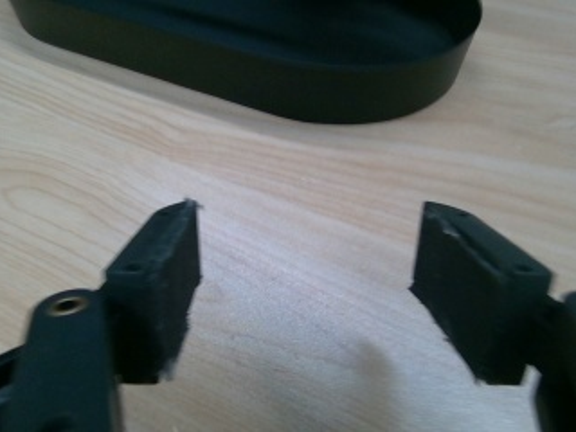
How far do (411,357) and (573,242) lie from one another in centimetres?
8.2

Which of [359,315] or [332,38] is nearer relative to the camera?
[359,315]

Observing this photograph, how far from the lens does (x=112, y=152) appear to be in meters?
0.170

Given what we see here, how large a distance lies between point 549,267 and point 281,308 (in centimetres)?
9.7

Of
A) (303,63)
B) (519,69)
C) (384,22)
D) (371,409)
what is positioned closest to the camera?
(371,409)

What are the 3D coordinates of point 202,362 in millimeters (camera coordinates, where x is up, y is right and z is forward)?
(-44, -26, 116)

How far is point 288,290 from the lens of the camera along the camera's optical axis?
0.132 meters

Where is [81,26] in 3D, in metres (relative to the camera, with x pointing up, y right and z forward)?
(0.100, -0.108, 0.200)

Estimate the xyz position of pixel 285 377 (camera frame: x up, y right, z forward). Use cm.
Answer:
(-4.7, -0.1, 11.4)

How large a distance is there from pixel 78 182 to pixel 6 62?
11.5 centimetres

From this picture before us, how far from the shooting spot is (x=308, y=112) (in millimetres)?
181

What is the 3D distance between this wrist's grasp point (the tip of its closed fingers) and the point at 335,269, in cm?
2.9

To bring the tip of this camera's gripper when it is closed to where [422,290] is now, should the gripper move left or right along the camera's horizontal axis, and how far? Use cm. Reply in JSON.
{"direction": "right", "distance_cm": 2.9}

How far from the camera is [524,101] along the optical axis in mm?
203

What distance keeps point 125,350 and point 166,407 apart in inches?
1.81

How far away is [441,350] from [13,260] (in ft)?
0.484

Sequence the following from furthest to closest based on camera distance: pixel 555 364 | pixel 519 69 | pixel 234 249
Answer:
pixel 519 69, pixel 234 249, pixel 555 364

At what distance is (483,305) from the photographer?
7.5cm

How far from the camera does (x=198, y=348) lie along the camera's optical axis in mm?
118

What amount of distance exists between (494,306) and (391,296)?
0.061 m

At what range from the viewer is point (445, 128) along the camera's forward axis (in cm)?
18.7

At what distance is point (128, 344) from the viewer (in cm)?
7.2

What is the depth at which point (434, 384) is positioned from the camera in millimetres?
115

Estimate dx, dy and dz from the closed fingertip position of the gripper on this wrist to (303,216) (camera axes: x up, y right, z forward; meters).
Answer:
(0.008, 0.000, 0.039)

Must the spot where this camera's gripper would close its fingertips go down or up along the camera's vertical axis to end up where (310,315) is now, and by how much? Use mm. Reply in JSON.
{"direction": "down", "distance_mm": 24}

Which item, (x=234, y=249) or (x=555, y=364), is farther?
(x=234, y=249)

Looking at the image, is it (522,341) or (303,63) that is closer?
(522,341)
